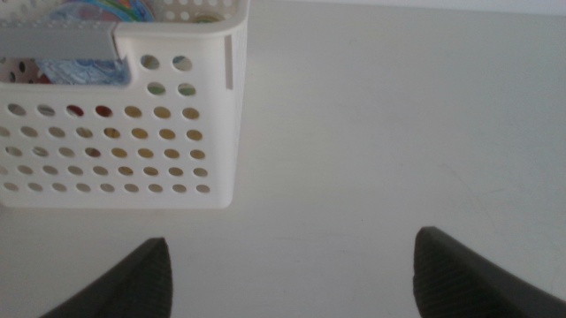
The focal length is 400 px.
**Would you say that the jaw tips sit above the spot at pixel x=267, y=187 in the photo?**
No.

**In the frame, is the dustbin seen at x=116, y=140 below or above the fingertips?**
The dustbin seen at x=116, y=140 appears above the fingertips in the frame.

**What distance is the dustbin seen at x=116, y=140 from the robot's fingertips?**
Distance is 5.9 inches.

